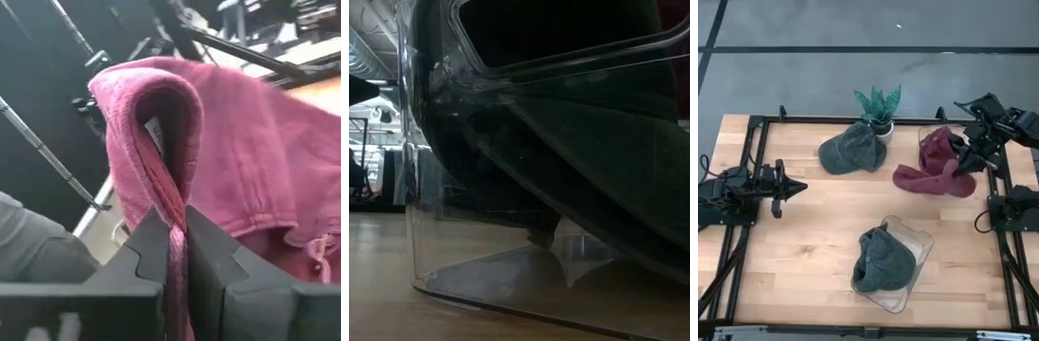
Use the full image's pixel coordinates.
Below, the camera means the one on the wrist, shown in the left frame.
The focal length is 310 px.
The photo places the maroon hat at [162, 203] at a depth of 0.09 meters.
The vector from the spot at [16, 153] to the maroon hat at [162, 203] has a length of 2.27 meters.
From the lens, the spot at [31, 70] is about 2.23 meters away.
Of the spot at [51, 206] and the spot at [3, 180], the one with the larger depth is the spot at [51, 206].
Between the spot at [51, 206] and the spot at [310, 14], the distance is 2.18 meters.
